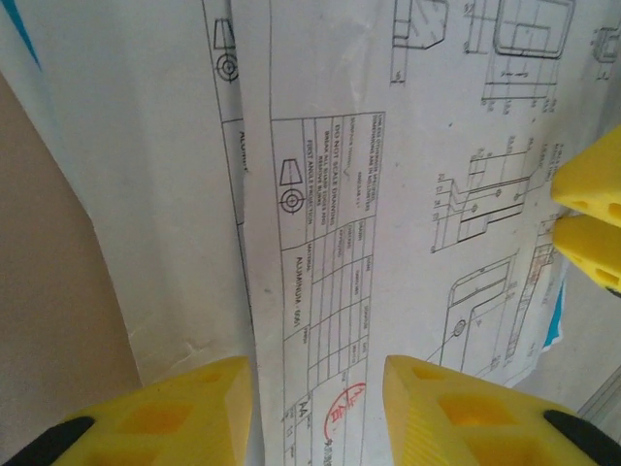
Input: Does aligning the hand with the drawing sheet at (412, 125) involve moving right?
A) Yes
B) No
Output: A
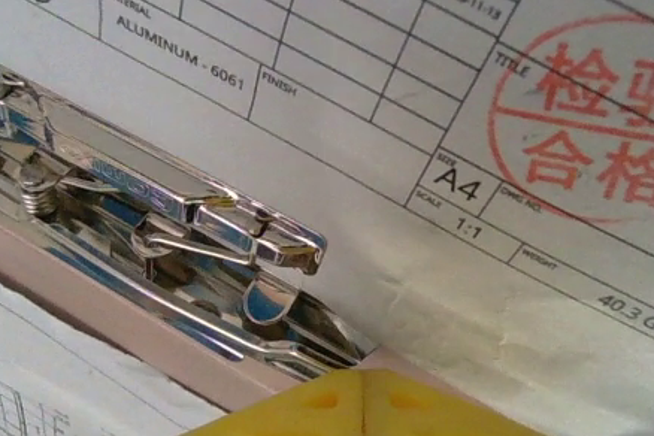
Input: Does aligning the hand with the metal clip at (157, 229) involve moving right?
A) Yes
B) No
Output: B
